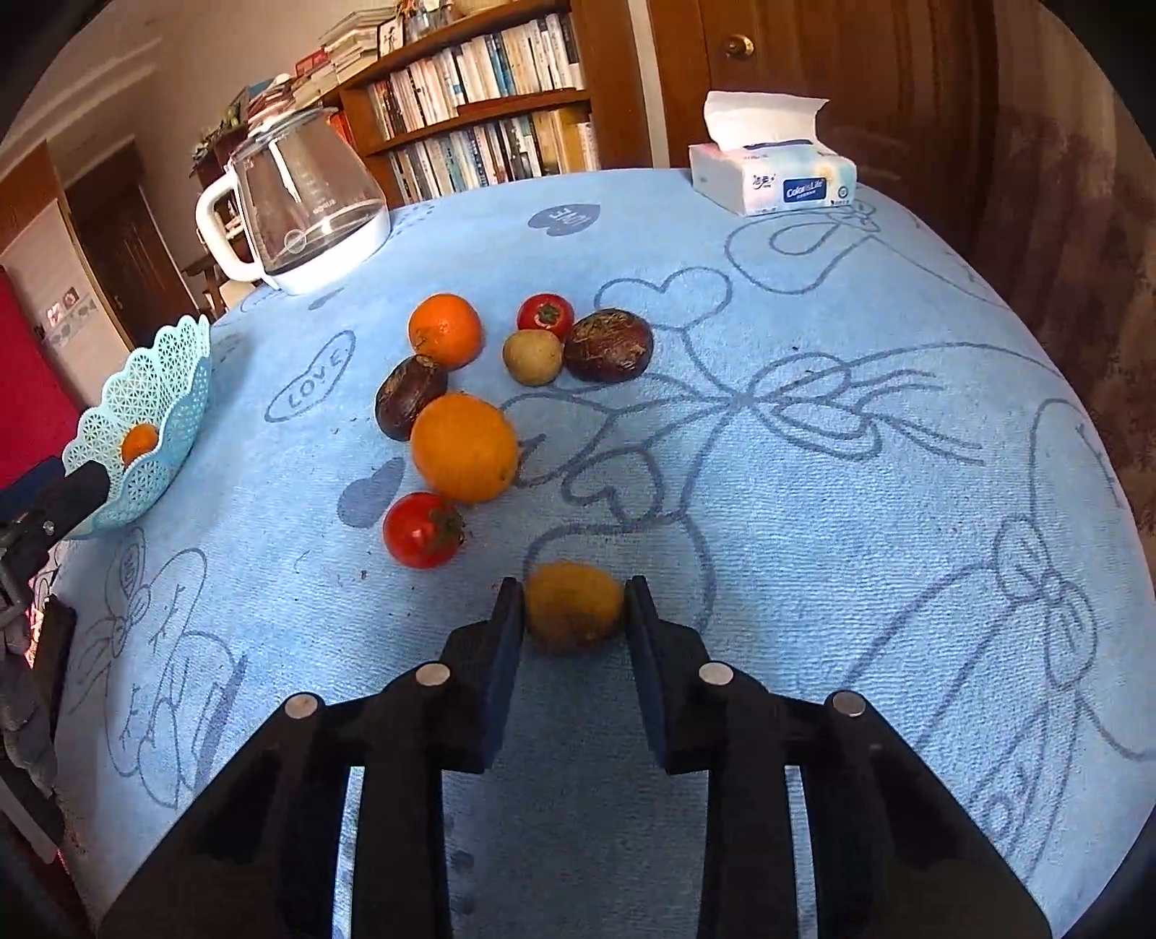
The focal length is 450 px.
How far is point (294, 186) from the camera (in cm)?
29.1
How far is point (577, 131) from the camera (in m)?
0.80
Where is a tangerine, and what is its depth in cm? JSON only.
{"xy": [463, 441], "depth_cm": 14.5}
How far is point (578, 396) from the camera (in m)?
0.19
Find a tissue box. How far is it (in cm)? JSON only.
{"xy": [764, 161], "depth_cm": 25.8}
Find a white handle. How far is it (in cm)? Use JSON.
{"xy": [254, 271], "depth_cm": 36.4}
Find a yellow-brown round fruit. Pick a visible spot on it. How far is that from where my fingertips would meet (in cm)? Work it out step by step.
Where the fingertips would meet: at (579, 598), depth ~ 12.9 cm
Yellow-brown round fruit: at (576, 601), depth ~ 10.9 cm
Ahead = object depth - fingertip depth = 10.9 - 12.9 = -2.0 cm
Right of the fingertips ~ -0.1 cm
Down from the fingertips ~ -0.5 cm
Distance = sqrt(ahead**2 + right**2 + down**2) = sqrt((-2.0)**2 + (-0.1)**2 + (-0.5)**2) = 2.1 cm
